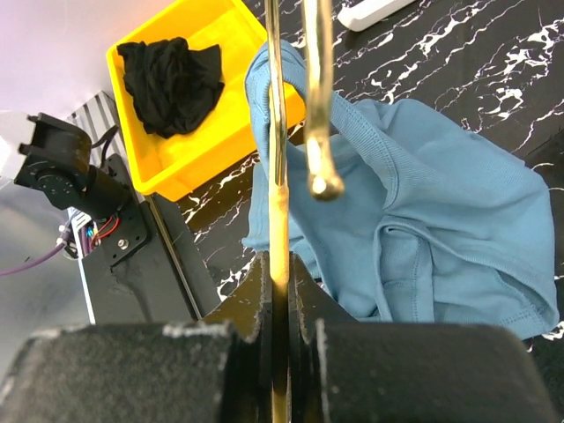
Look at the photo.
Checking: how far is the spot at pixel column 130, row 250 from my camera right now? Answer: It's roughly 45.1 centimeters from the lens.
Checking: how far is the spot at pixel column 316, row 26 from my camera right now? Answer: It's roughly 8.0 centimeters from the lens.
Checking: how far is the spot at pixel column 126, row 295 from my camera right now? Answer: It's roughly 42.8 centimeters from the lens.
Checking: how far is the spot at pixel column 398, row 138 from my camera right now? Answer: It's roughly 34.9 centimeters from the lens.
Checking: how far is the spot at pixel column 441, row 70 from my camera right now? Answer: It's roughly 40.8 centimeters from the lens.
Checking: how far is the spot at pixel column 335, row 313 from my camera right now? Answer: It's roughly 8.2 centimeters from the lens.
